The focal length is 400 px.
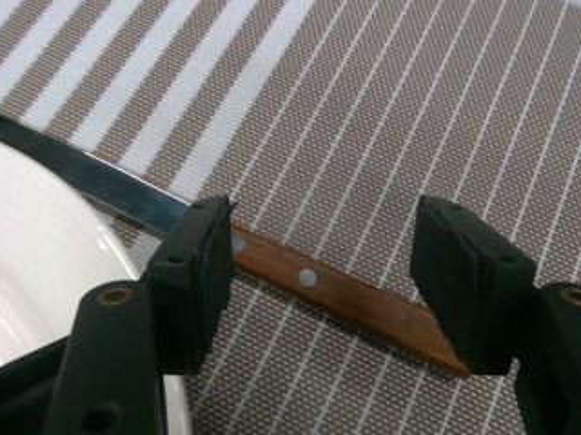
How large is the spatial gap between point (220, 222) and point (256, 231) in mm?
58

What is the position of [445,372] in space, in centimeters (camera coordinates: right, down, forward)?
(5.4, 5.4, 13.6)

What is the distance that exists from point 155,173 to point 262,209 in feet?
0.140

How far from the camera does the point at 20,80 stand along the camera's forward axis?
156 millimetres

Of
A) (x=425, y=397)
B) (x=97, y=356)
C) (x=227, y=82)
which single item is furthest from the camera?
(x=227, y=82)

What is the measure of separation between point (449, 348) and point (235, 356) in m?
0.071

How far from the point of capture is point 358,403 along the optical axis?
0.133 m

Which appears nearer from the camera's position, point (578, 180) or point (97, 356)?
point (97, 356)

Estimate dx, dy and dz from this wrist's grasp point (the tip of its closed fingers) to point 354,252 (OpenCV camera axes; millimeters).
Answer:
(14, 6, 32)

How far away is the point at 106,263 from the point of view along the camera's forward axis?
104 millimetres

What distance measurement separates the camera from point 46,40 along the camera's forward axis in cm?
16.1

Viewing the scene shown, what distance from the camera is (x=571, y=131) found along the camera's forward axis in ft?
0.506

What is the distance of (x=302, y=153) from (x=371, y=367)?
0.081 metres

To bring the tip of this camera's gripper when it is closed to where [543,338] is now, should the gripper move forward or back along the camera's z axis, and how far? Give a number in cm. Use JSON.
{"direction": "back", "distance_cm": 4.8}

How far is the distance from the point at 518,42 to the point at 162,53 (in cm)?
14.8

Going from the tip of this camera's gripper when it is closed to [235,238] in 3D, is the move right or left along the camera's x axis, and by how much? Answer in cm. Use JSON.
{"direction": "left", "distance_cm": 2.8}

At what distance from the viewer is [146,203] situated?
14.5cm

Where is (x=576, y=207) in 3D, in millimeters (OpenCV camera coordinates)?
(108, -4, 147)

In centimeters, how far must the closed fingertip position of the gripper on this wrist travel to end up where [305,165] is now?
4.6

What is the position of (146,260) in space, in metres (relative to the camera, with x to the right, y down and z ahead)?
(-0.052, 0.015, 0.142)

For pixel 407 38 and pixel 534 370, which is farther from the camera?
pixel 407 38

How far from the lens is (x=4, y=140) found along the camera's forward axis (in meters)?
0.148

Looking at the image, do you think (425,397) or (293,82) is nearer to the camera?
(425,397)

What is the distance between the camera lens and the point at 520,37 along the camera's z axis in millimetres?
164

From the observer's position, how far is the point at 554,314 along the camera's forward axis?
0.062 metres

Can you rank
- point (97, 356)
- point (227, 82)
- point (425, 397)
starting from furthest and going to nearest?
point (227, 82)
point (425, 397)
point (97, 356)

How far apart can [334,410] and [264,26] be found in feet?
0.494
